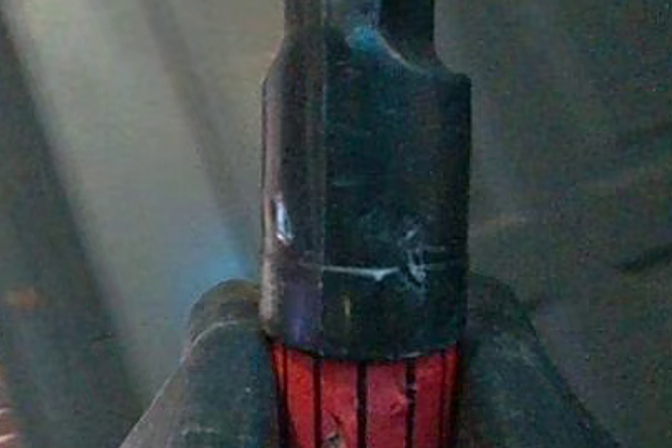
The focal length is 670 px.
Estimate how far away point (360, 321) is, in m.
0.067
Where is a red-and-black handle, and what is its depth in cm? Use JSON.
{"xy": [365, 112], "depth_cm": 6.8}
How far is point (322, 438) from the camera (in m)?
0.070
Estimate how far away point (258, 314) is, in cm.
7.4
